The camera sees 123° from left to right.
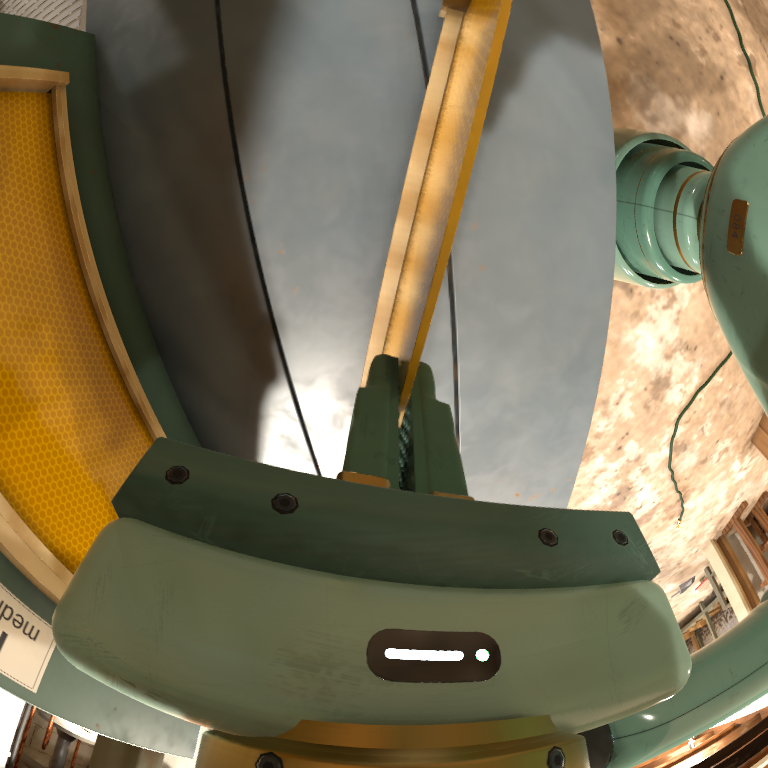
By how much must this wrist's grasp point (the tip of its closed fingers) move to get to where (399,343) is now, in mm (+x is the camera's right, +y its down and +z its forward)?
(1, -16, 8)

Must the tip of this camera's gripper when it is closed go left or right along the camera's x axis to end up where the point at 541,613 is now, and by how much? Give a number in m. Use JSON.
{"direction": "right", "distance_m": 0.019}

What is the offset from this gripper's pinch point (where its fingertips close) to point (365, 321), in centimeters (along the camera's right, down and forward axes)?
(-2.0, -4.5, 11.8)

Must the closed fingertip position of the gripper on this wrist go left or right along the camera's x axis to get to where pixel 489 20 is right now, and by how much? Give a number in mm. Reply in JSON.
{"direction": "right", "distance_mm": 27}

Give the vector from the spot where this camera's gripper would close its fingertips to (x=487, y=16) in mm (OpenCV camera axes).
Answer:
(29, -121, -81)

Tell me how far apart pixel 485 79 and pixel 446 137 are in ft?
0.211

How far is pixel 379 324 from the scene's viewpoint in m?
0.251

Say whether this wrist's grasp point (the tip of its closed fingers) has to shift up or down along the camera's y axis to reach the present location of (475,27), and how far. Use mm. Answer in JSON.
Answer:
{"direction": "up", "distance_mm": 146}

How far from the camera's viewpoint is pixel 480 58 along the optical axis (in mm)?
76

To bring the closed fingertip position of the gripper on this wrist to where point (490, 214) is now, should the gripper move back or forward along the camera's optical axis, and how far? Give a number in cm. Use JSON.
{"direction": "forward", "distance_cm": 7.2}

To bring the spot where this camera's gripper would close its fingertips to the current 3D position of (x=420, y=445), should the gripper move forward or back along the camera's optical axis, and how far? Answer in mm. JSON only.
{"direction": "back", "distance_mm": 52}

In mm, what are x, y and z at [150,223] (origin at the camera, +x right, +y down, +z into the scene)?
(-189, -130, 228)

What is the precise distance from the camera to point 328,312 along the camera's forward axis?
26.7 centimetres

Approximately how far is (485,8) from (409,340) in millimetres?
136

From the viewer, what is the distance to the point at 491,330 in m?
0.270

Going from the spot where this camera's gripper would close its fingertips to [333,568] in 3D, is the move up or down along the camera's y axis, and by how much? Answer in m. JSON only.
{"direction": "down", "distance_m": 0.031}

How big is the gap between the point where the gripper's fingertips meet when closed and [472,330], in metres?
0.139

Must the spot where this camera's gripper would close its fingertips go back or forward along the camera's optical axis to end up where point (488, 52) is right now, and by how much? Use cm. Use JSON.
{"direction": "back", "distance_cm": 8.7}

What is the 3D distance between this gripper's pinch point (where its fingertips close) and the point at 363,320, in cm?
12.8
